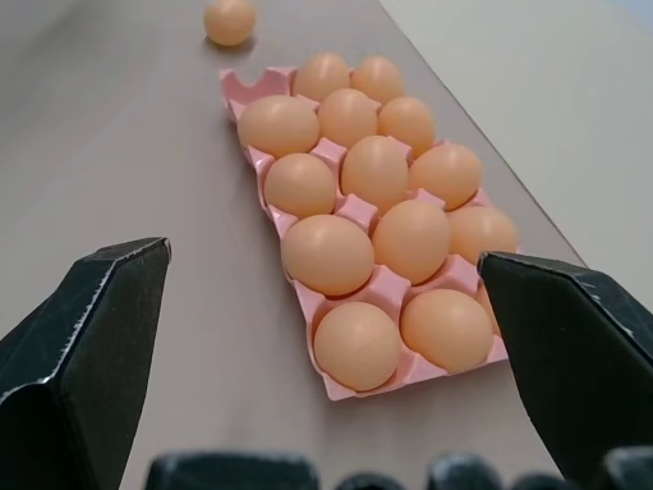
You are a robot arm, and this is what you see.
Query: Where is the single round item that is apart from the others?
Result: The lone egg is on the grey surface, next to the empty corner of the pink carton.
Query: What distance is the egg carton seen at 341,392 from the camera at? A rough figure will do.
Result: About 21 cm.
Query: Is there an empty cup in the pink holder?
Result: Yes, there is an empty cup at one corner.
Query: Now find how far the spot at 84,370 is from the egg carton seen at 341,392. A rough figure will do.
Result: roughly 16 cm
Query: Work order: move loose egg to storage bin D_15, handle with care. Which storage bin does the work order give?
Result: The work order gives storage bin D_15.
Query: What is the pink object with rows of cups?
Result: An egg carton
Query: Nearer to camera: the spot at 334,392, or the spot at 79,94?
Result: That's the spot at 334,392.
